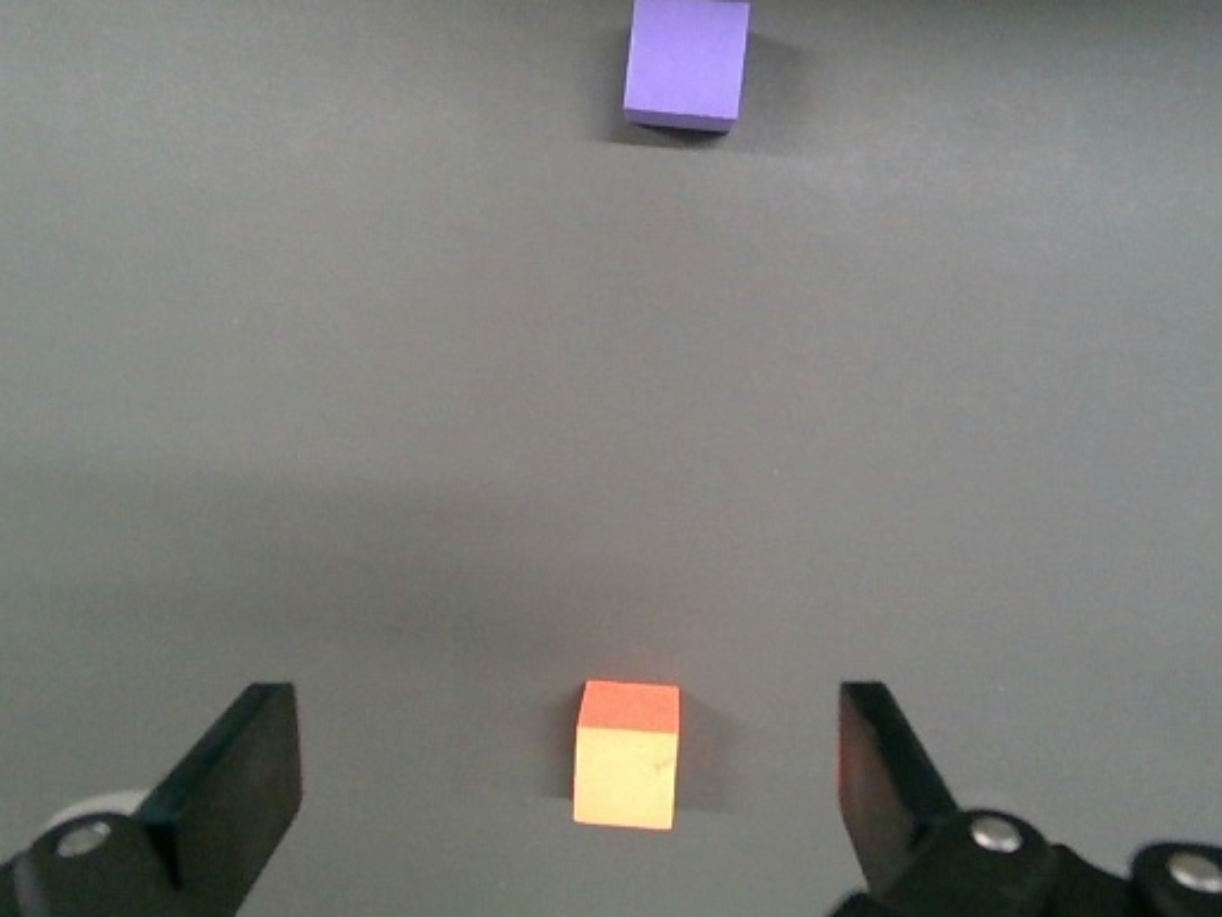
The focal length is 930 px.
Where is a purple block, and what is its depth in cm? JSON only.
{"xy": [687, 53], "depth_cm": 48.6}
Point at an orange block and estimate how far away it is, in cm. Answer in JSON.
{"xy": [630, 720], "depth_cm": 55.6}
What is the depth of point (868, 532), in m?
0.576
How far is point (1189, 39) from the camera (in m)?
0.523
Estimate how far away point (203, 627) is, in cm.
61.5
